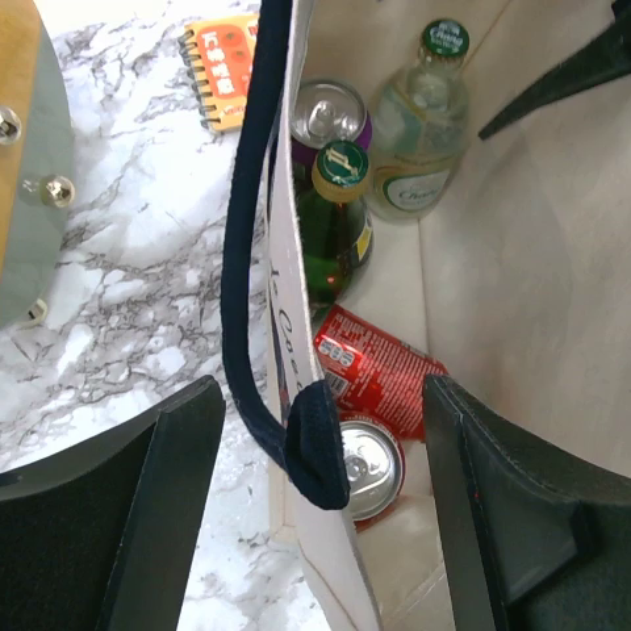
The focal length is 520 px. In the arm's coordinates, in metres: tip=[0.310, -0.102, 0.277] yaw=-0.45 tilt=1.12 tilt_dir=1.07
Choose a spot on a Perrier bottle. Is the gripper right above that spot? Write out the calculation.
Perrier bottle: pixel (334, 220)
Where the gripper would land: (300, 427)
Offset right in the picture: about 0.014 m
Offset up in the picture: about 0.104 m
Picture right, in the arm's axes = (cos(yaw), sin(yaw)) = (cos(-0.45), sin(-0.45)) = (0.900, -0.435)
Picture up, in the arm's axes = (-sin(yaw), cos(yaw)) = (0.435, 0.900)
Move = offset right * picture right + offset up * picture up = 0.014 * (0.900, -0.435) + 0.104 * (0.435, 0.900) = (0.058, 0.088) m
New position = tip + move = (0.310, -0.102) + (0.058, 0.088) = (0.368, -0.014) m
Length of the move = sqrt(0.058^2 + 0.088^2) = 0.105 m
Lined up (within 0.02 m)? 0.105 >= 0.02, so no
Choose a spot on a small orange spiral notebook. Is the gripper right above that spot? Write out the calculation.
Small orange spiral notebook: pixel (217, 46)
Where the gripper would land: (300, 427)
Offset right in the picture: about -0.078 m
Offset up in the picture: about 0.324 m
Picture right, in the arm's axes = (cos(yaw), sin(yaw)) = (cos(-0.45), sin(-0.45)) = (0.900, -0.435)
Picture up, in the arm's axes = (-sin(yaw), cos(yaw)) = (0.435, 0.900)
Move = offset right * picture right + offset up * picture up = -0.078 * (0.900, -0.435) + 0.324 * (0.435, 0.900) = (0.071, 0.326) m
New position = tip + move = (0.310, -0.102) + (0.071, 0.326) = (0.381, 0.224) m
Length of the move = sqrt(0.071^2 + 0.326^2) = 0.334 m
Lined up (within 0.02 m)? 0.334 >= 0.02, so no
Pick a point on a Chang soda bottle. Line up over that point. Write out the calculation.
Chang soda bottle: pixel (418, 111)
Where the gripper would land: (300, 427)
Offset right in the picture: about 0.063 m
Offset up in the picture: about 0.174 m
Picture right, in the arm's axes = (cos(yaw), sin(yaw)) = (cos(-0.45), sin(-0.45)) = (0.900, -0.435)
Picture up, in the arm's axes = (-sin(yaw), cos(yaw)) = (0.435, 0.900)
Move = offset right * picture right + offset up * picture up = 0.063 * (0.900, -0.435) + 0.174 * (0.435, 0.900) = (0.132, 0.129) m
New position = tip + move = (0.310, -0.102) + (0.132, 0.129) = (0.442, 0.027) m
Length of the move = sqrt(0.132^2 + 0.129^2) = 0.185 m
Lined up before the move (within 0.02 m)? 0.185 >= 0.02, so no
